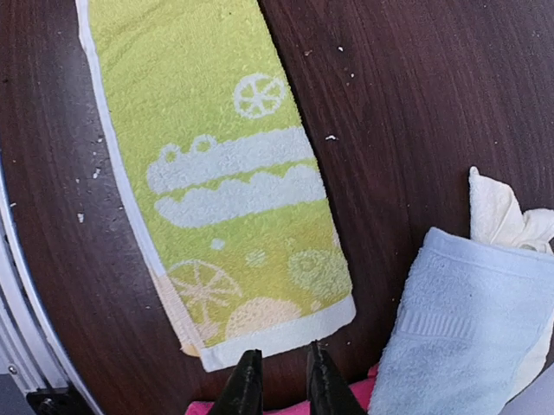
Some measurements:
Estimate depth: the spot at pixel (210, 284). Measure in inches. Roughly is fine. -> Looks like 7 in.
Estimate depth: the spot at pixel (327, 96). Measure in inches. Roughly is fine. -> Looks like 7 in.
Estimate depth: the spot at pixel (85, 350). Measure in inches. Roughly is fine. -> Looks like 7 in.
